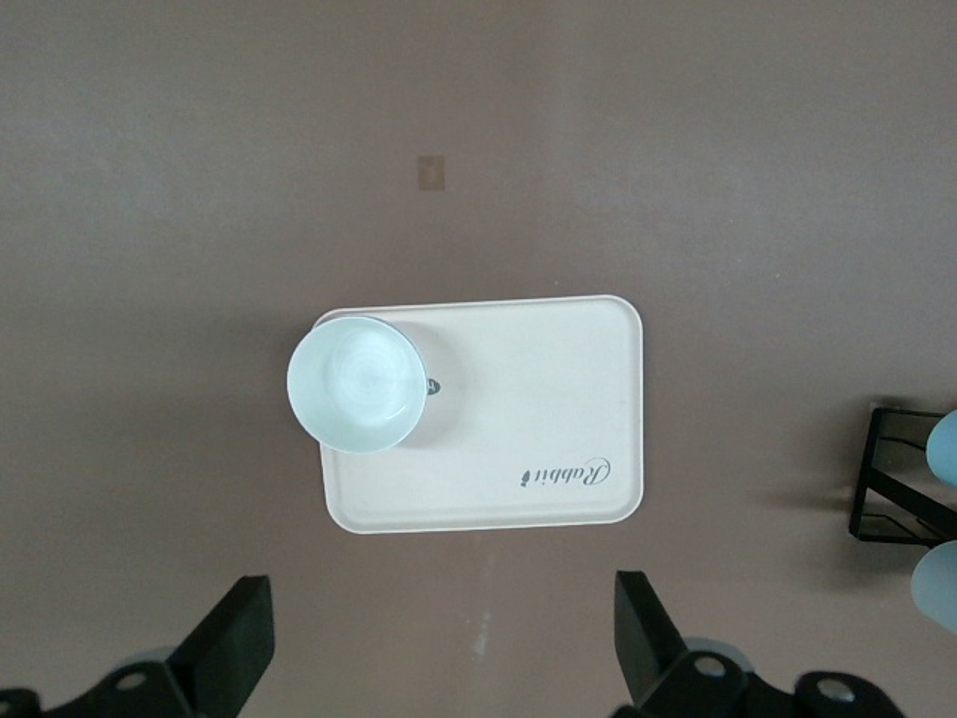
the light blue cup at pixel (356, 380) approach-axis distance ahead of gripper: 0.376 m.
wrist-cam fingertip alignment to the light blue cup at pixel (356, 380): Left: 0.108 m / up: 0.015 m.
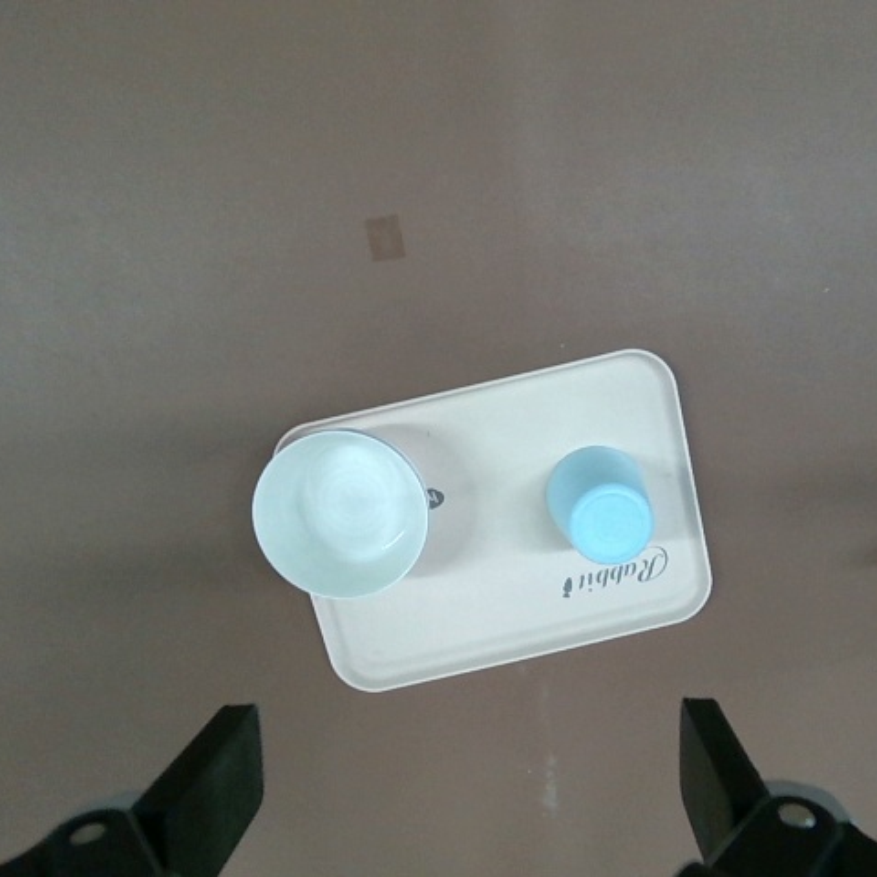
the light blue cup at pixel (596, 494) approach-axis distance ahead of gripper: 0.295 m.
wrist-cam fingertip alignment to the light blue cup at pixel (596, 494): Right: 0.060 m / up: 0.006 m.
